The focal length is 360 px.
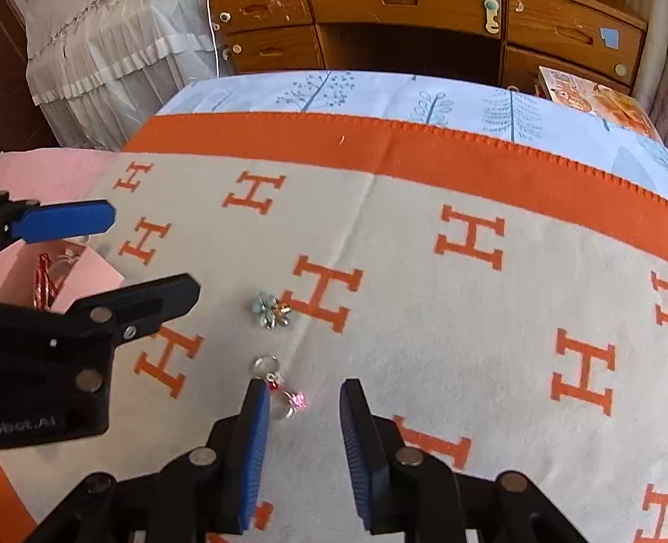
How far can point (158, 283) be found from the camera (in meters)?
0.118

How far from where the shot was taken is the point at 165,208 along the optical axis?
0.296 m

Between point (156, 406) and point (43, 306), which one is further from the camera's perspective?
point (43, 306)

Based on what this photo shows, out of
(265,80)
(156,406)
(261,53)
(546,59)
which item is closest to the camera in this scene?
(156,406)

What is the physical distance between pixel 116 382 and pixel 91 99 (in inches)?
64.48

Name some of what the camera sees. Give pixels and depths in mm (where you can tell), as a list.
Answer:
- pink charm (278, 390)
- cream blanket (504, 339): 184 mm
- pink jewelry box (71, 281): 210 mm

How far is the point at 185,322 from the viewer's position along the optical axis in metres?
0.225

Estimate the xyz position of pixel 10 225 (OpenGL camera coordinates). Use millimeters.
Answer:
(-146, 25, -109)

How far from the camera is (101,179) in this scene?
1.176 feet

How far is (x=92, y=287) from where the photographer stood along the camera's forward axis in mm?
229

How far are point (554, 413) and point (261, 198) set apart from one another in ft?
0.837

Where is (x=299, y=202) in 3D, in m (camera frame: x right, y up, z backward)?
(-0.026, 0.053, -0.267)

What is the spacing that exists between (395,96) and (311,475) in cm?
34.5

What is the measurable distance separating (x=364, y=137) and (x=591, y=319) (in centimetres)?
23.2

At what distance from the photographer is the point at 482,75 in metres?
0.838

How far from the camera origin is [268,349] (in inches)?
8.08

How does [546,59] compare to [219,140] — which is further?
[546,59]

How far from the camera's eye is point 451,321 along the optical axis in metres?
0.196
